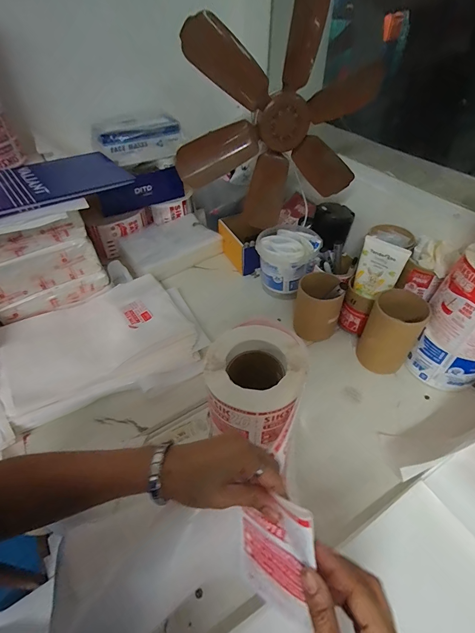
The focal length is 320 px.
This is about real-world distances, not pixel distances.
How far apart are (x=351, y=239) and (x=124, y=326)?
517 mm

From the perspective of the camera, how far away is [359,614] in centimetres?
23.8

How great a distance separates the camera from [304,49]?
41.2cm

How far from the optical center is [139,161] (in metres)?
0.742

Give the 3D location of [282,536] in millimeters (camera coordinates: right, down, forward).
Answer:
(40, 195, 286)

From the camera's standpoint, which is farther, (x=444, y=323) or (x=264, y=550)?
(x=444, y=323)

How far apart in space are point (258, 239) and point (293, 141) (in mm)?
210

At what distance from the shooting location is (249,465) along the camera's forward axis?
0.908ft

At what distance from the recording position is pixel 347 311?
1.989 ft

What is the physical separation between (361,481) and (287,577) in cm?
20.4

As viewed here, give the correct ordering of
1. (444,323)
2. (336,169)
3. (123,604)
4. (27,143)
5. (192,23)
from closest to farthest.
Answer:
(123,604), (192,23), (444,323), (336,169), (27,143)

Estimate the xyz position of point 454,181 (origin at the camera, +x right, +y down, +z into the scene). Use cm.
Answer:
(43.0, -26.7, 64.2)

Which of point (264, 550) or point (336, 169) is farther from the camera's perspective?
point (336, 169)

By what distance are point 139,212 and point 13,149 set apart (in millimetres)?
270

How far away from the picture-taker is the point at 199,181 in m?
0.493

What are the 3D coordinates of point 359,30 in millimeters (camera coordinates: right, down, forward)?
(423, -990, 1118)

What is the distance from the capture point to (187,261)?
0.772 metres

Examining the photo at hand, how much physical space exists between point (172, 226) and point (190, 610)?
0.735m

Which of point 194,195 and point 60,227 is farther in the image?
point 194,195

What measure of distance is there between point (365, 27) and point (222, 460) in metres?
1.463

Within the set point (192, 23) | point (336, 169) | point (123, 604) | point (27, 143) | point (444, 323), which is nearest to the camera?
point (123, 604)

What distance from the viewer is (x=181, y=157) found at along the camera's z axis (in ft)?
1.600

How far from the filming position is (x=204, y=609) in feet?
1.170
